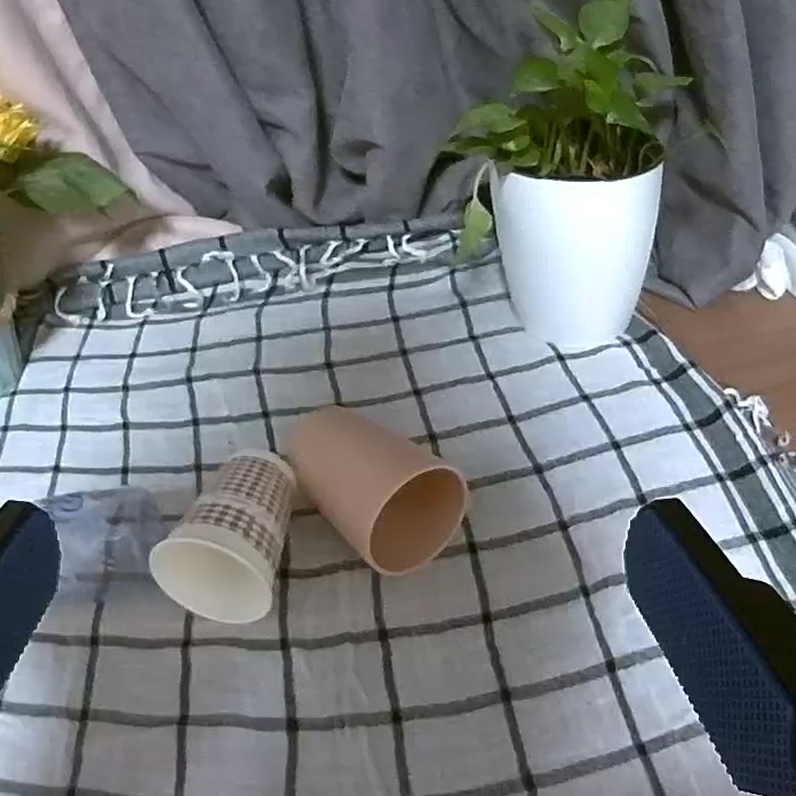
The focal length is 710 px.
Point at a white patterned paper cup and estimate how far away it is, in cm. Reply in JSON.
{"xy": [219, 559], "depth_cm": 36.0}
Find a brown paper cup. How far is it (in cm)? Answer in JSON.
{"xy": [372, 482], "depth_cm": 37.9}
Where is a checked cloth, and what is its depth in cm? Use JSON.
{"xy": [454, 771], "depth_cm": 28.5}
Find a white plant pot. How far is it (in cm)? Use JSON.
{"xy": [574, 239], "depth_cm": 49.6}
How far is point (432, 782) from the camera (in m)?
0.28
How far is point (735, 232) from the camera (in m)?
0.55
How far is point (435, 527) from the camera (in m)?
0.41
